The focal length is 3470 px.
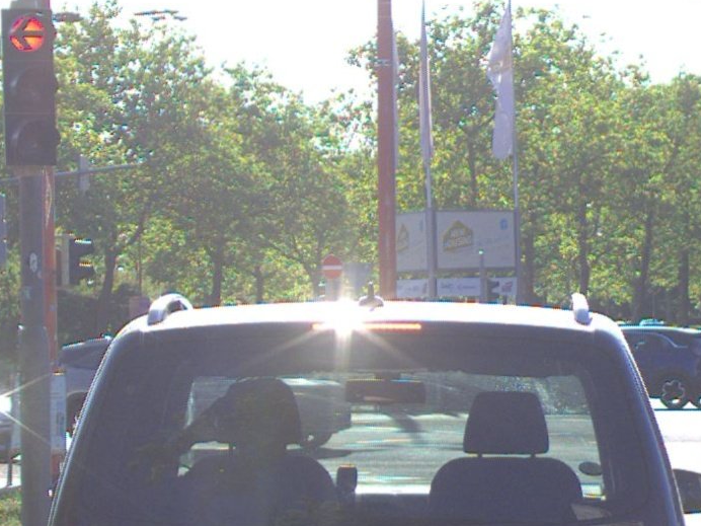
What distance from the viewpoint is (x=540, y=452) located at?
8038 mm

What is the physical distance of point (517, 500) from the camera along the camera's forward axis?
806cm

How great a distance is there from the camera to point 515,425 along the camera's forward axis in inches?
316

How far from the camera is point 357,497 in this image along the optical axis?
9.75 meters

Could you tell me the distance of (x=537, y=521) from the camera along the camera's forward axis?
315 inches

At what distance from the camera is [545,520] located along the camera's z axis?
9.55m
